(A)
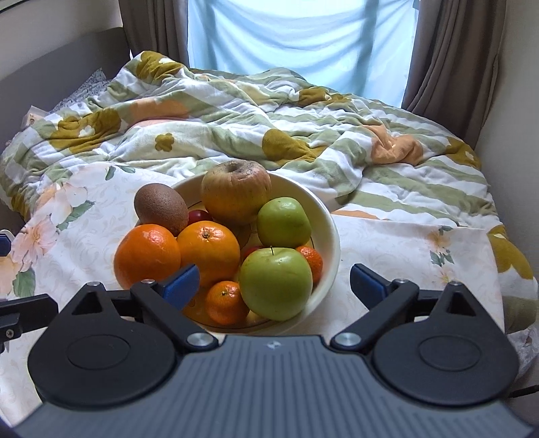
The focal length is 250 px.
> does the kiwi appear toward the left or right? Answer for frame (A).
left
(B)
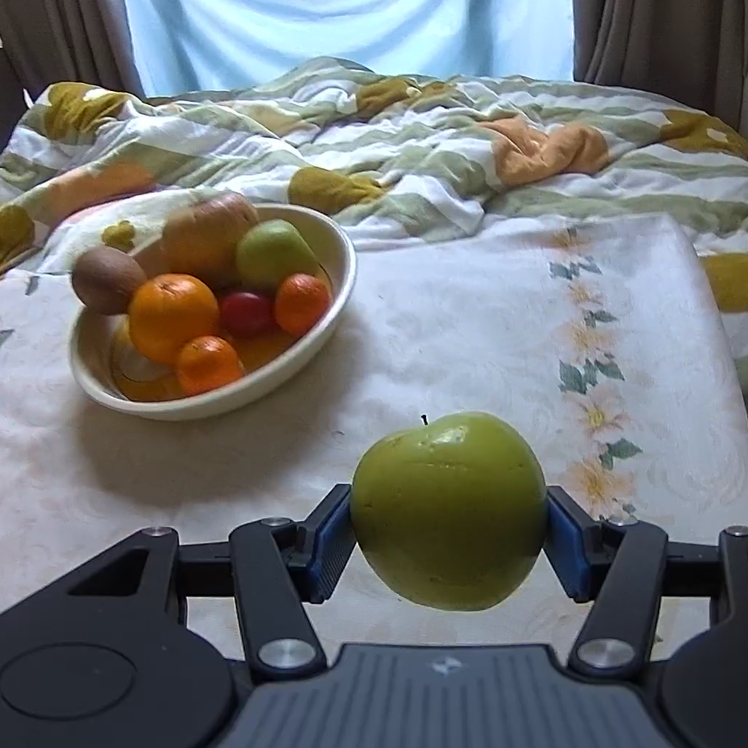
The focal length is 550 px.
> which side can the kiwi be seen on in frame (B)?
left
